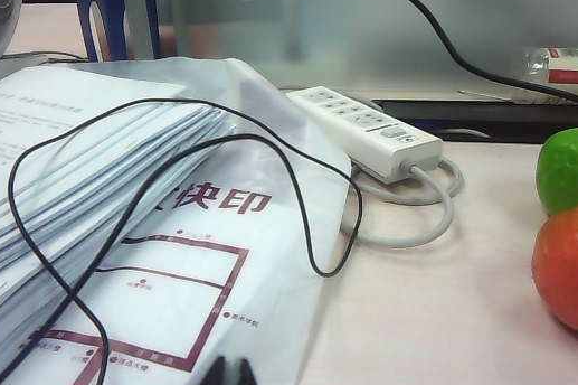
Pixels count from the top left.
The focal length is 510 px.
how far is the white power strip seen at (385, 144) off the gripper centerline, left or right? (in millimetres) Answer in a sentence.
The left/right displacement of the white power strip seen at (385, 144) relative to the tool tip is 95 millimetres right.

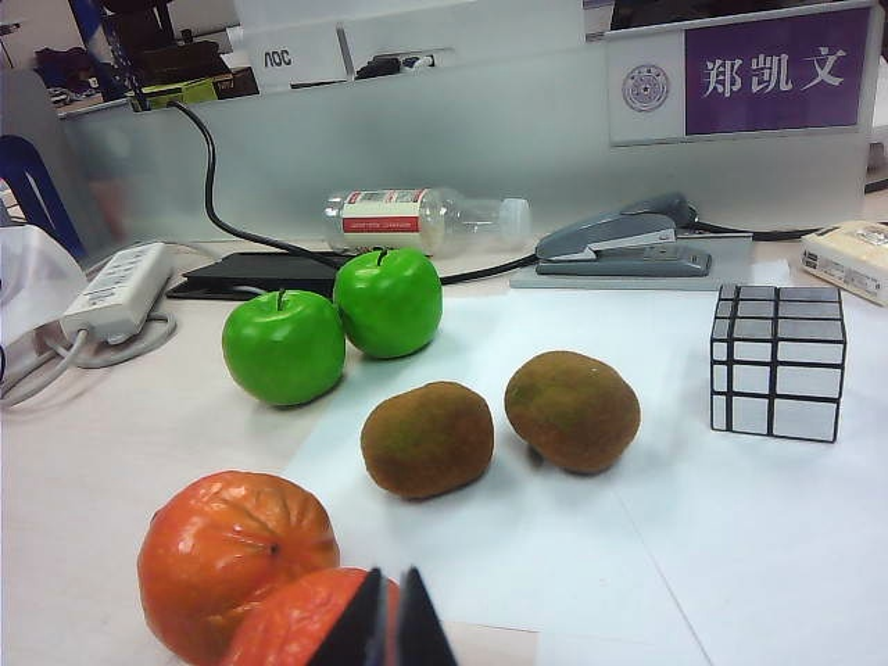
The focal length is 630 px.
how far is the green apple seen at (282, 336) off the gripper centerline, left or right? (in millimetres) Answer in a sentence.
The left/right displacement of the green apple seen at (282, 336) relative to the tool tip is 105 millimetres left.

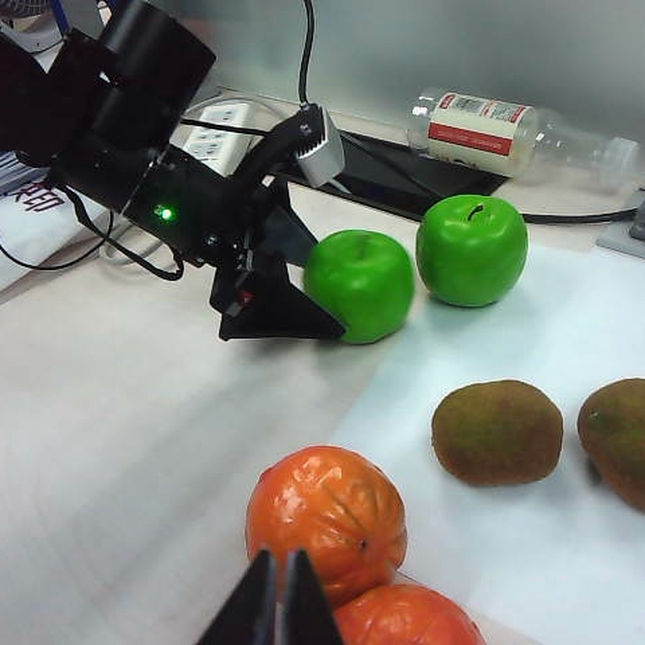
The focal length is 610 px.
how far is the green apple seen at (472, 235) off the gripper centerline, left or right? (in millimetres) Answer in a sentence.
The left/right displacement of the green apple seen at (472, 235) relative to the tool tip is 93 millimetres right.

